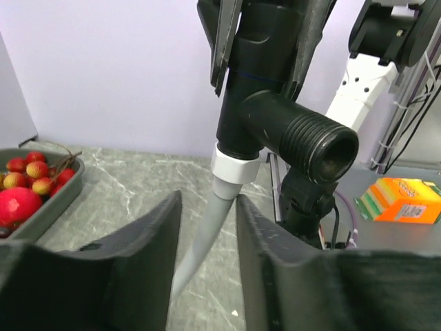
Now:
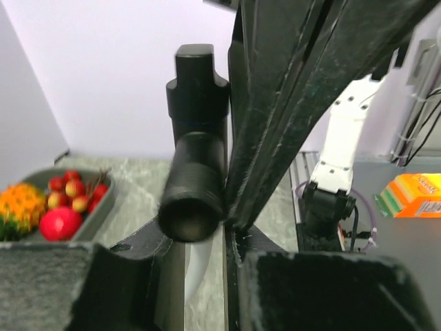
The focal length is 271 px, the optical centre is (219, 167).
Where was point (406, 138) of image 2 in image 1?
[386, 146]
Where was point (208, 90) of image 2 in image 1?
moved
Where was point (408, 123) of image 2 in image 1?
[388, 131]
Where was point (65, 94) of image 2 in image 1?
[38, 71]
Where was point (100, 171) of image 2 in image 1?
[69, 153]
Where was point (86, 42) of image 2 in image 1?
[67, 16]
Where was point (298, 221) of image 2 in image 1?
[277, 219]
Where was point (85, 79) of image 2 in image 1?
[62, 57]
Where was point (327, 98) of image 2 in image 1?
moved
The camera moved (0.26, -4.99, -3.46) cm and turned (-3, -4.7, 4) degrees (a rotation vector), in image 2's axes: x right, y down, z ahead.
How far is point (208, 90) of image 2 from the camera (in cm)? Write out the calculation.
Match in image 1: it moved, so can't triangulate
Depth by eye: about 10.1 cm
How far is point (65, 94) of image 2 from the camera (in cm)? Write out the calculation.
Match in image 1: (38, 71)
Lens distortion: small
Corrected for the turn = (38, 71) rotated by (3, 4.7, -4) degrees = (59, 72)
Shift in y = 72 - 94 = -22 px
Pixels from centre = 72 - 167 = -95 px
Depth = (focal length * move down - pixels from centre * move ahead) / shift = (271 * (-4.99) - (-95) * (-3.46)) / (-22) = (-1352.29 - 328.7) / (-22) = -1680.99 / (-22) = 76.4 cm
